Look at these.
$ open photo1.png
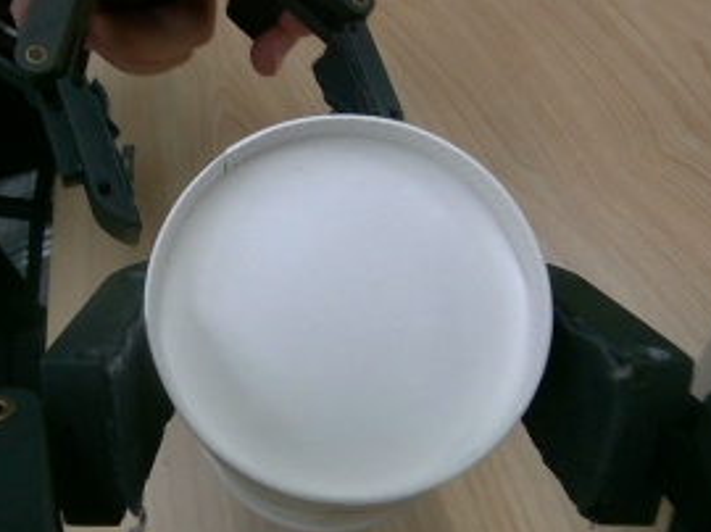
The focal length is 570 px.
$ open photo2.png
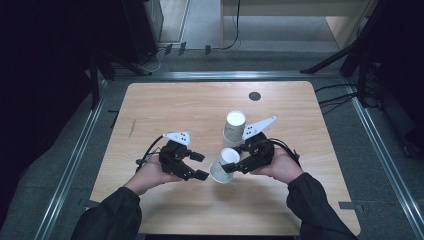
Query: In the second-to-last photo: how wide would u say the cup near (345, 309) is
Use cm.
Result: 5.3 centimetres
